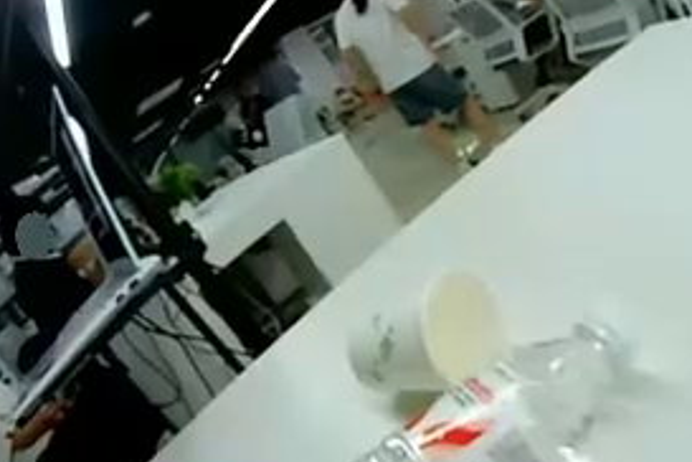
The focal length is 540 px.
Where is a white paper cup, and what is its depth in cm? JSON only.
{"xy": [429, 341], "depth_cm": 29.1}
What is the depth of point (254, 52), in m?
4.84
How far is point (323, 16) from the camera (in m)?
4.85
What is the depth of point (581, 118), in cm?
63.6
